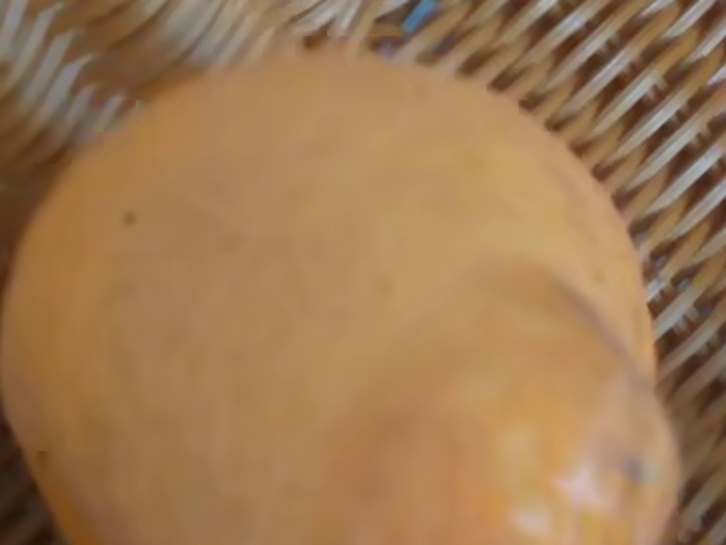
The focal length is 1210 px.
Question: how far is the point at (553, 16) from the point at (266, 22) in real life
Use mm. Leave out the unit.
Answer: 56

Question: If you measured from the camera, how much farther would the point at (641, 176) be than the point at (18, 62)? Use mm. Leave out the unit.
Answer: 63

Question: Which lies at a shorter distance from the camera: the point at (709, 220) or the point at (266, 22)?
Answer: point at (266, 22)

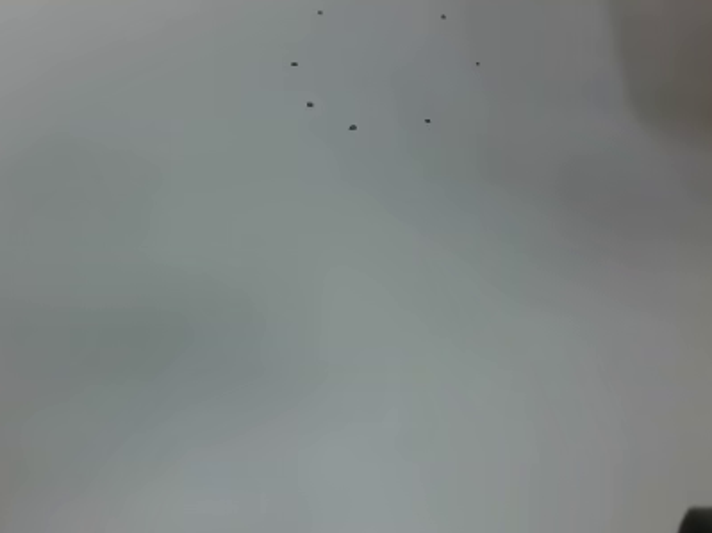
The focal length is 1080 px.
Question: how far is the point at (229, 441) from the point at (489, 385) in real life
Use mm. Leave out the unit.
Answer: 101

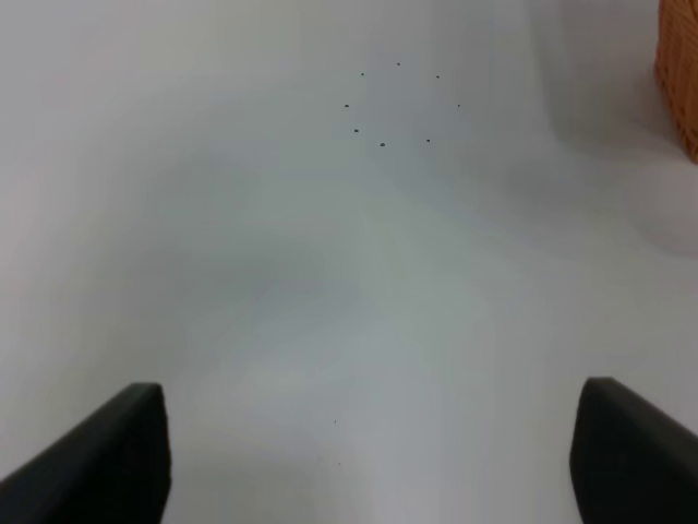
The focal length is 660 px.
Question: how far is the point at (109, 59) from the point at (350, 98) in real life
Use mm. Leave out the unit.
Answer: 194

